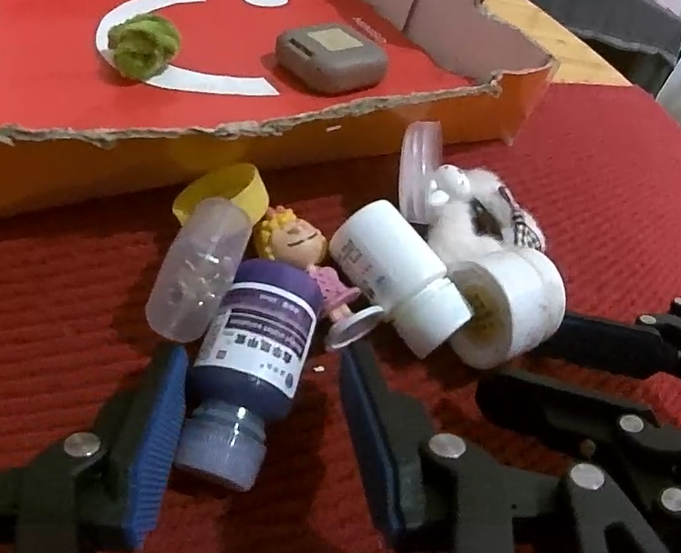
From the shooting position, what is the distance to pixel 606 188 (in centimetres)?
26.7

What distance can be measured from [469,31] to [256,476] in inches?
10.51

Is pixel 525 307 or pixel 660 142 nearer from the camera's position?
pixel 525 307

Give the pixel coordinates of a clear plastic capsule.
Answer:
[195,269]

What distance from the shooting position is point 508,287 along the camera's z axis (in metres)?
0.14

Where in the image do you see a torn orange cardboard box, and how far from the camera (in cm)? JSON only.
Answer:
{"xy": [120, 167], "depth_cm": 13.1}

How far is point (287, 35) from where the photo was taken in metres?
0.22

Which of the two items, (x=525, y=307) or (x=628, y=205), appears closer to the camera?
(x=525, y=307)

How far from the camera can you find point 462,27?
0.27m

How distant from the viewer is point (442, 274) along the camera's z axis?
150mm

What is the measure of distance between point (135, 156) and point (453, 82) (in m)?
0.20

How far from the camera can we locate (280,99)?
20.9 centimetres

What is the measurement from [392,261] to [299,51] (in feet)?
0.43

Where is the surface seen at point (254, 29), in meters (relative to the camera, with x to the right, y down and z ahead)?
(-0.047, -0.145, 0.254)

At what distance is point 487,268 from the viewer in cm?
14.5

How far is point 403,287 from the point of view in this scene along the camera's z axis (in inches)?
5.71

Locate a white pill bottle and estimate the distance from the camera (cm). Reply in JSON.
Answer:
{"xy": [392, 273], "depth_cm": 14.6}

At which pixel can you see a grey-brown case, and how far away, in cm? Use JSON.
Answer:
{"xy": [332, 58], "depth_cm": 21.2}

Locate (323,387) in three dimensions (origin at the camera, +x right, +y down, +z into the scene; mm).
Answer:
(-4, 33, 141)

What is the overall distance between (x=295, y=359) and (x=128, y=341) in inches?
1.98

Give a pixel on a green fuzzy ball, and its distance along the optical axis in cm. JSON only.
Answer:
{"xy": [144, 45], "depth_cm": 18.0}

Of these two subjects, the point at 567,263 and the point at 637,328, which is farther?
the point at 567,263

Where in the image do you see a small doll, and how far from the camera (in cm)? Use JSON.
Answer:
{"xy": [302, 250], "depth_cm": 15.0}
